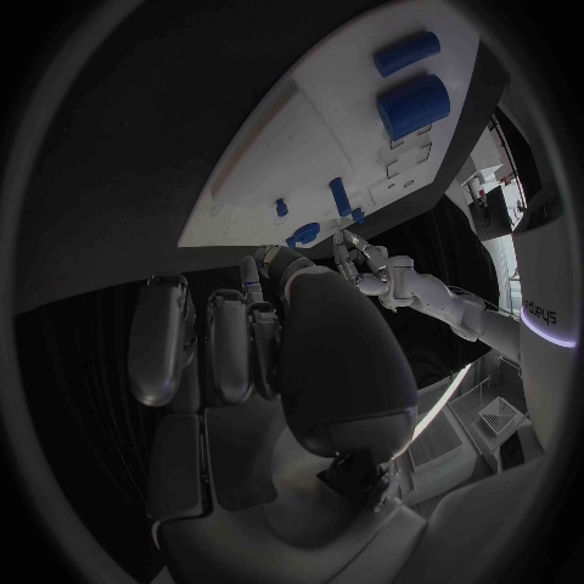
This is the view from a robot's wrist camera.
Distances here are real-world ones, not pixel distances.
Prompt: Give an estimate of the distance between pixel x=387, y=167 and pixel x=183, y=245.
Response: 28.5 cm.

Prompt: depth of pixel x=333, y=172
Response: 16.1 cm.

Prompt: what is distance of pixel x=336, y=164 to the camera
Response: 15.0 cm.

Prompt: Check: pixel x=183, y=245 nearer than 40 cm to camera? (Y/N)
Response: Y.

